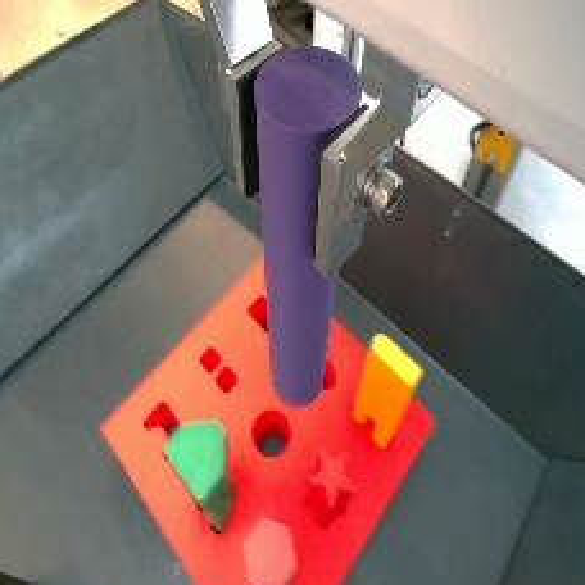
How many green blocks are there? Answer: One
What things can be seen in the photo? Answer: Gripper, purple cylinder, red board with holes, green block, yellow-orange block, red star, pink hexagonal piece, grey bin
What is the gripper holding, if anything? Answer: A purple cylinder
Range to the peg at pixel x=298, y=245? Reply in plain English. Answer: Depth: 5.7 inches.
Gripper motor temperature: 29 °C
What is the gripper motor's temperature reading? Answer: The gripper motor temperature reads 29 °C.
